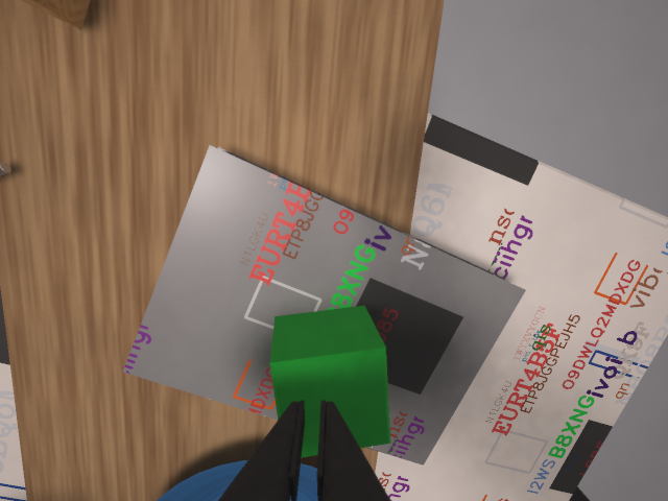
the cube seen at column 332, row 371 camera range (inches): 5.8
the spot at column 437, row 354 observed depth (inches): 8.1
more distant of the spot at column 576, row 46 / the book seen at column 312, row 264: spot at column 576, row 46
